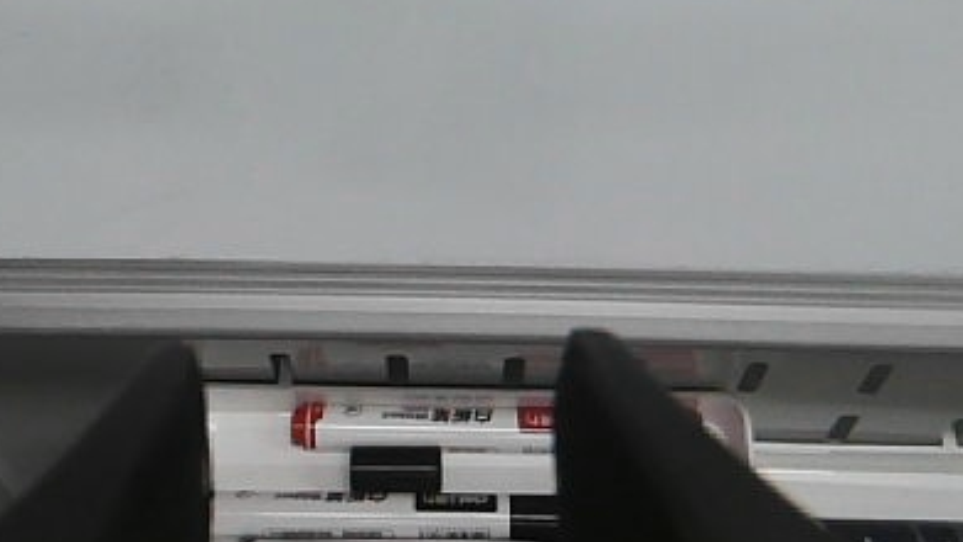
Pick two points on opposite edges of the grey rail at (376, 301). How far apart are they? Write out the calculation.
Physical span ≈ 1.5 cm
Opposite edges: (376, 332), (377, 268)
Span in pixels = √((377 − 376)² + (332 − 268)²) = 64 px
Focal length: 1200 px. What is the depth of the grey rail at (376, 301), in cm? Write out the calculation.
Depth = focal length × physical span ÷ span in pixels = 1200 × 1.5 ÷ 64 = 28.1 cm
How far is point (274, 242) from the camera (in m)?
0.292
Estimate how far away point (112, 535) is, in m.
0.080
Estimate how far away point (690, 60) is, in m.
0.265
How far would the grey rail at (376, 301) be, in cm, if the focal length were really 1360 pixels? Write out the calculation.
Depth = focal length × physical span ÷ span in pixels = 1360 × 1.5 ÷ 64 = 31.9 cm
